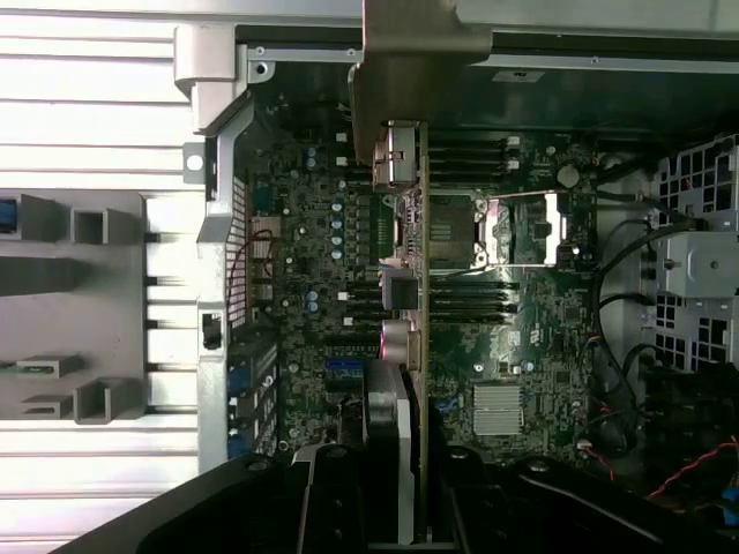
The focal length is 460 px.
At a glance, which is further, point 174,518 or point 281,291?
point 281,291

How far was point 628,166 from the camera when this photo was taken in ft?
1.359

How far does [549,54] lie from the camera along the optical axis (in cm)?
25.3

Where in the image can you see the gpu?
(405, 289)

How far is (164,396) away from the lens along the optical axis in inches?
16.31

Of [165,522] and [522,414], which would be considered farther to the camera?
[522,414]

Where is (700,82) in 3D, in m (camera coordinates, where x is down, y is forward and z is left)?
(-0.122, 0.273, -0.202)

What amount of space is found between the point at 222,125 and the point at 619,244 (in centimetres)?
35.2

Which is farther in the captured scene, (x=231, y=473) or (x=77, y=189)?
(x=77, y=189)

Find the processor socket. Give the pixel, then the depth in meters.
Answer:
(478,232), 0.398 meters

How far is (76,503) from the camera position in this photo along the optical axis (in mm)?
414

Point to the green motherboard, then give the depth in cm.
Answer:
(312, 264), 39.8 cm

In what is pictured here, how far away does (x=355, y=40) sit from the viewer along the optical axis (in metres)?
0.247

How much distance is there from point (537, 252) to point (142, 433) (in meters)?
0.394

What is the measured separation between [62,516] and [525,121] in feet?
1.782

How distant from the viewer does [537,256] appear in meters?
0.402

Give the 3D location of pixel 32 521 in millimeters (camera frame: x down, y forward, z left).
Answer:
(220, 414, 309)

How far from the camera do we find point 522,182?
1.316 ft

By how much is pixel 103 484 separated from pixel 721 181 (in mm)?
583

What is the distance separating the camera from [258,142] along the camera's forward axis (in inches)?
12.42
